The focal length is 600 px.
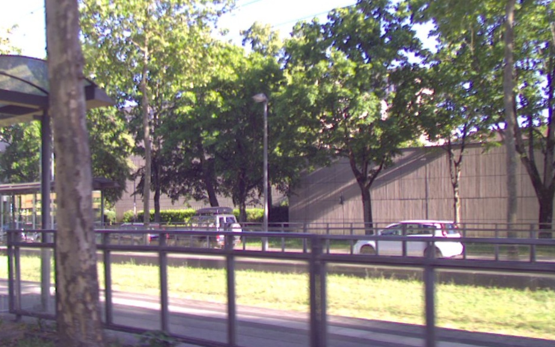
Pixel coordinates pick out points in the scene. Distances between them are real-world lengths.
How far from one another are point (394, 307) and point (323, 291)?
240 cm

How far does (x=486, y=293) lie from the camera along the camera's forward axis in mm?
11280

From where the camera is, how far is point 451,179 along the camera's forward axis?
127 ft

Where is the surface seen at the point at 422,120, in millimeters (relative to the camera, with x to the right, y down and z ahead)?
(7073, -2530, 30979)

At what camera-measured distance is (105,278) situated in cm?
1374

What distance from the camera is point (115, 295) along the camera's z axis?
10.4 m

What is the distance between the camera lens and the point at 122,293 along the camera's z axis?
35.4 ft

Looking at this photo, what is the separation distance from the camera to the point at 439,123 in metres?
31.6

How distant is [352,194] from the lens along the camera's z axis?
138 ft

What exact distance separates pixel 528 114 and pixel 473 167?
12.1 meters

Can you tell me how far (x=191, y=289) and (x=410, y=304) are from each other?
4125 millimetres

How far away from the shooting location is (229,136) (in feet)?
117

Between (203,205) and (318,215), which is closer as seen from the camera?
(318,215)

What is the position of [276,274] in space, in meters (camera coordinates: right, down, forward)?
(-0.03, 2.33, 14.30)

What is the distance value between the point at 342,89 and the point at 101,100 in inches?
909

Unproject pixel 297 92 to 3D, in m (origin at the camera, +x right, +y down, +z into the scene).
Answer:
(0.87, -3.71, 28.76)

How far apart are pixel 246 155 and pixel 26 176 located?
17.1 metres

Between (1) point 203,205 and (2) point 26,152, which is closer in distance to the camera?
(2) point 26,152

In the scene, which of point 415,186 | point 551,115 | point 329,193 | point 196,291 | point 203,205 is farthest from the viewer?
point 203,205

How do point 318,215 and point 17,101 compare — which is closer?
point 17,101

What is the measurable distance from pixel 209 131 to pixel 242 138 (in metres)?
2.14

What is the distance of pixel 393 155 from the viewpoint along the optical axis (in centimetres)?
3416

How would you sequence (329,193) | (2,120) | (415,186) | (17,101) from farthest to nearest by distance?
(329,193)
(415,186)
(2,120)
(17,101)
